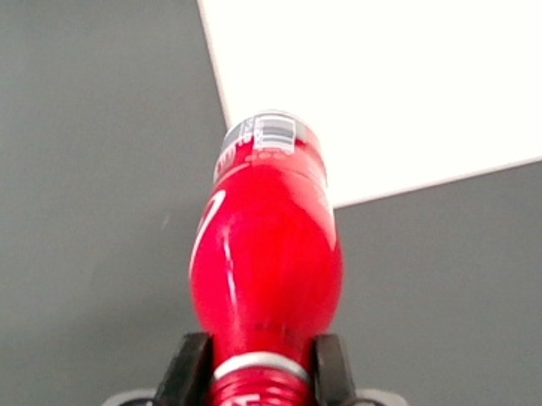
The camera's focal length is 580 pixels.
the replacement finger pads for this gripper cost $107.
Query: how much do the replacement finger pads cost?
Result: $107
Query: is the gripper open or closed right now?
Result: closed around something
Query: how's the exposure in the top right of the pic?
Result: overexposed, blown out to white
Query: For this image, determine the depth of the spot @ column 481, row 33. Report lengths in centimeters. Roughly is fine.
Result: 49cm
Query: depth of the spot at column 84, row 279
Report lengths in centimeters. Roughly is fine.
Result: 51cm
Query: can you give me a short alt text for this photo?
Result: a robot gripper holds a red bottle by its neck above a grey surface with a bright white panel.
